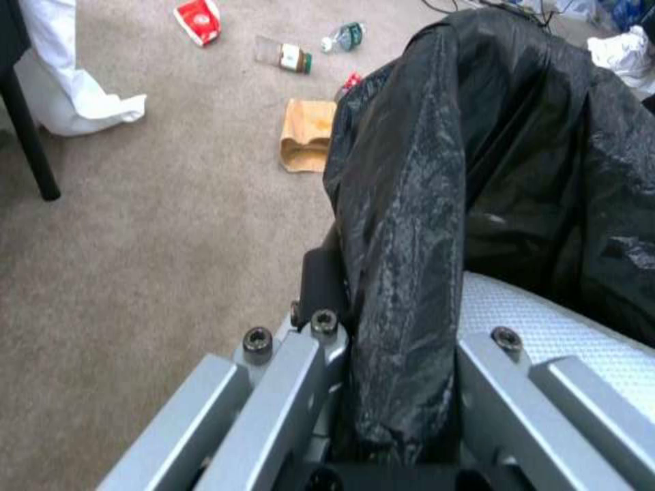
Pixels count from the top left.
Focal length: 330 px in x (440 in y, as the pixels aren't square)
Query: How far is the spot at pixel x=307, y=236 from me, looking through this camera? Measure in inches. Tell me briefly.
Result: It's about 25.9in away.
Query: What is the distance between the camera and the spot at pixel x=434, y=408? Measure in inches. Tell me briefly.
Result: 3.2in.
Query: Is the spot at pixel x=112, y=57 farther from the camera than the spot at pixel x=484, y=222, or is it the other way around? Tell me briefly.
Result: The spot at pixel x=112, y=57 lies farther out.
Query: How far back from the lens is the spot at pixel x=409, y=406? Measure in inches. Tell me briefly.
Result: About 3.2in.
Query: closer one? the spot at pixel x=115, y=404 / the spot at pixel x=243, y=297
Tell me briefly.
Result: That's the spot at pixel x=115, y=404.
